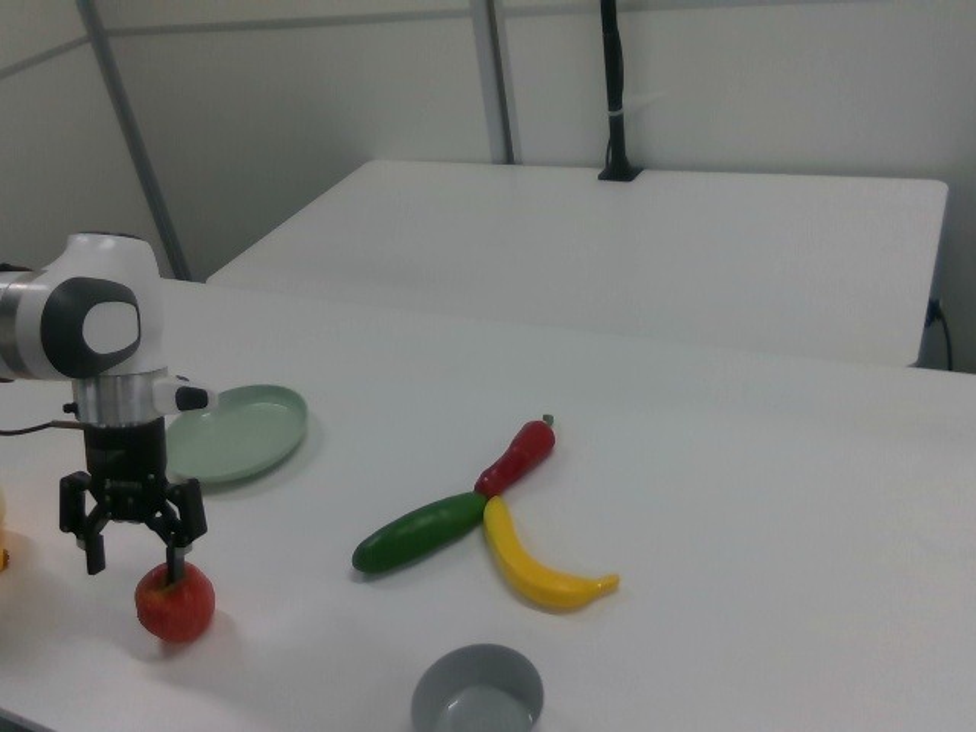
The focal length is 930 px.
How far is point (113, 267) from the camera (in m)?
0.850
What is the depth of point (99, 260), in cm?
84.2
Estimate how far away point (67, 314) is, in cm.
78.0
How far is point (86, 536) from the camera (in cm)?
94.6
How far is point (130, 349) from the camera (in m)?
0.854
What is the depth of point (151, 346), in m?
0.900
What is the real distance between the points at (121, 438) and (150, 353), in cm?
8.7
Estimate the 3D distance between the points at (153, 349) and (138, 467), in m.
0.116
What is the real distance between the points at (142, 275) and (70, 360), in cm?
12.5
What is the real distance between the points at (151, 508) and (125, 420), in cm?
9.9
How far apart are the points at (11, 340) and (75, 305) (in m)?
0.060
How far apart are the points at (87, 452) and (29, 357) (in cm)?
15.3
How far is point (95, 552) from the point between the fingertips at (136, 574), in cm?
4.8
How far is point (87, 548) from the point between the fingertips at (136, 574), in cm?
5.6
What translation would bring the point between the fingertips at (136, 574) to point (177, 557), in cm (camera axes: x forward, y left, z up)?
-2.3, -5.0, 2.2
